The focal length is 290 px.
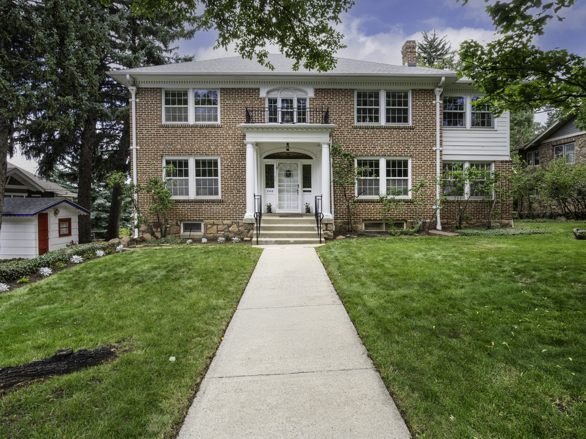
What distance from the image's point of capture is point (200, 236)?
10926 millimetres

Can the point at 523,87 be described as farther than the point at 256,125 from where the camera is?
No

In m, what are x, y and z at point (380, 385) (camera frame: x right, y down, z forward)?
(0.73, 1.38, 2.39)

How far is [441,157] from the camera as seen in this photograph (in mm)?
11323

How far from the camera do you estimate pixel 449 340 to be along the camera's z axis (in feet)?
9.62

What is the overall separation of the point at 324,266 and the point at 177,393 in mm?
4290

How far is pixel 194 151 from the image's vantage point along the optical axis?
11033 millimetres

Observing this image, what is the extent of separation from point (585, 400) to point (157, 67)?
44.8 ft

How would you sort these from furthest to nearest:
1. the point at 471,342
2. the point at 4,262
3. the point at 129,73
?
1. the point at 129,73
2. the point at 4,262
3. the point at 471,342

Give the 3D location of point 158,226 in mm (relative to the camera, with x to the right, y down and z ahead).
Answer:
(-5014, 256, 10940)

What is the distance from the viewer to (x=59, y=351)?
2.69m

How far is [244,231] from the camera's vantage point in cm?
1094

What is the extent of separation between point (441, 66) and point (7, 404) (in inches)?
1231

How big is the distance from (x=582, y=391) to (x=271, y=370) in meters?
2.39

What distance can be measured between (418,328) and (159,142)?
10935 mm

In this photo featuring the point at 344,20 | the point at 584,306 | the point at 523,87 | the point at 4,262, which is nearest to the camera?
the point at 584,306

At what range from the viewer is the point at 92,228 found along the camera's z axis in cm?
2069

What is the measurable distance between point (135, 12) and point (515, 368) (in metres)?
7.90

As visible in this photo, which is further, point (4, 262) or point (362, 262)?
point (4, 262)

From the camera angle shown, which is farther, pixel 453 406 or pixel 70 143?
pixel 70 143

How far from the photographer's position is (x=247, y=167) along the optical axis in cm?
1013

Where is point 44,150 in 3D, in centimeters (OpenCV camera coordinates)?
(-1133, -313, 1349)

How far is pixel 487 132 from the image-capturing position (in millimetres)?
11521
